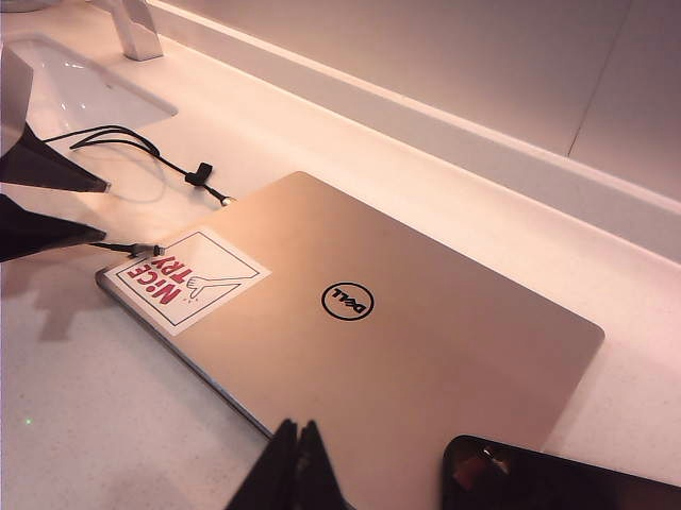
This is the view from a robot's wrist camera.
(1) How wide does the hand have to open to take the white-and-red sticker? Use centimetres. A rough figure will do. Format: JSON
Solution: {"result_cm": 9}
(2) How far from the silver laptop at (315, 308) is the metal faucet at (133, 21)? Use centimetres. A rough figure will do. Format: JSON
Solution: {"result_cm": 61}
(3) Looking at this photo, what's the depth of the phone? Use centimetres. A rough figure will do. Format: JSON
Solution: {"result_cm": 27}
